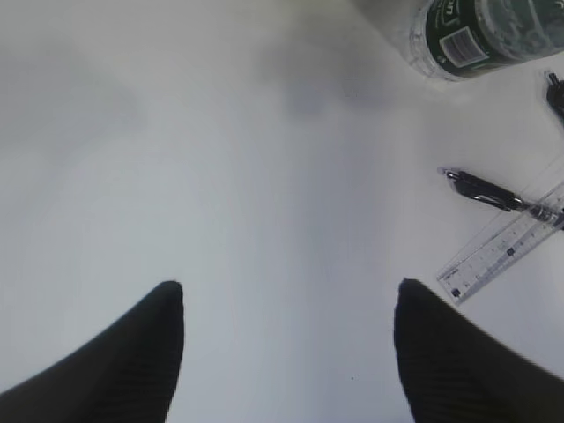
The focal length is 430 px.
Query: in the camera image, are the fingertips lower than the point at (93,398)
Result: no
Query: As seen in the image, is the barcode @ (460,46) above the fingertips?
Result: yes
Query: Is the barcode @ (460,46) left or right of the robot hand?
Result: right
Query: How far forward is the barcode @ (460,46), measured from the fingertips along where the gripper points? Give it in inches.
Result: 6.4
